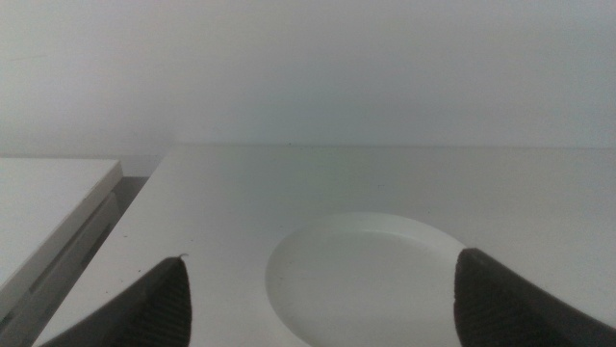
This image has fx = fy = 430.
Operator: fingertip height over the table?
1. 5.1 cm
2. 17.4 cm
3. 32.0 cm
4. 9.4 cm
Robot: 2
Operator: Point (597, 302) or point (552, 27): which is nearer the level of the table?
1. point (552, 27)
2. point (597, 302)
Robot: 2
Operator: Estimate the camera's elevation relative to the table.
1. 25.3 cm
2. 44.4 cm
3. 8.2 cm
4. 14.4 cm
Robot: 1
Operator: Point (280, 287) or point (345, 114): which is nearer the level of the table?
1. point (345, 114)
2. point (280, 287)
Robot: 2
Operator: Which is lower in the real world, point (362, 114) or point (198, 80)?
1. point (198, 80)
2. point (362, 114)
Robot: 2
